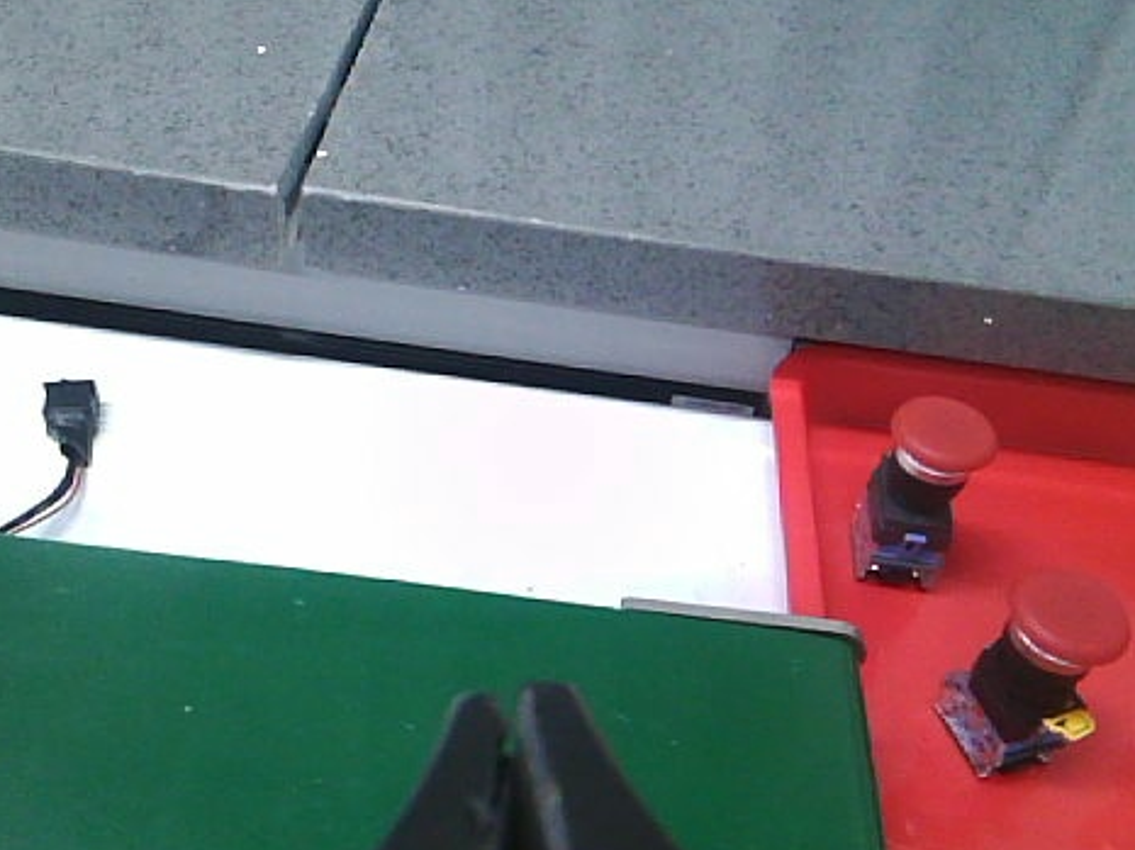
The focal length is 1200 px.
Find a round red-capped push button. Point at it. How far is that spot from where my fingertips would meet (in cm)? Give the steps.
Where the fingertips would meet: pixel (539, 786), depth ≈ 11.7 cm
Round red-capped push button: pixel (1065, 617), depth ≈ 38.4 cm
Ahead = object depth - fingertip depth = 38.4 - 11.7 = 26.7 cm
Right of the fingertips ≈ 17.4 cm
Down from the fingertips ≈ 1.9 cm
Total distance = sqrt(ahead^2 + right^2 + down^2) = sqrt(26.7^2 + 17.4^2 + 1.9^2) = 31.9 cm
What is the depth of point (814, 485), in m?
0.52
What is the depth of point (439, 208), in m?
0.48
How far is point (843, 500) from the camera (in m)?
0.52
